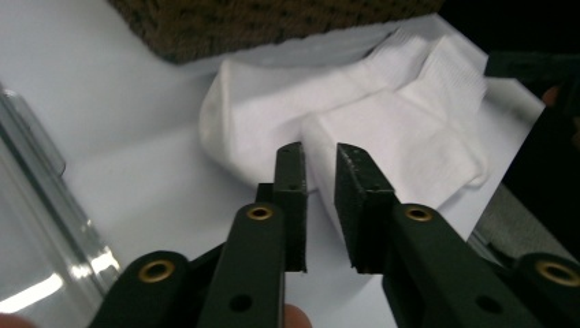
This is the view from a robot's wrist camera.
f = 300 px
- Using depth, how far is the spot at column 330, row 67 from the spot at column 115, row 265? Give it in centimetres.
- ~17.4 centimeters
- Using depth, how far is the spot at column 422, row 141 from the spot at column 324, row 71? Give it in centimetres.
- ~7.8 centimeters
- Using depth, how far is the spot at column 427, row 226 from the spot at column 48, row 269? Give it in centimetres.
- ~11.0 centimeters
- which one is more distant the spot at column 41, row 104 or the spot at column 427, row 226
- the spot at column 41, row 104
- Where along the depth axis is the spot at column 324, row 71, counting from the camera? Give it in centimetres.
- ~20.2 centimeters
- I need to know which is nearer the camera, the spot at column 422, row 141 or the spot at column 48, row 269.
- the spot at column 48, row 269
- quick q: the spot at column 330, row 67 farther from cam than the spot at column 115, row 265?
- yes
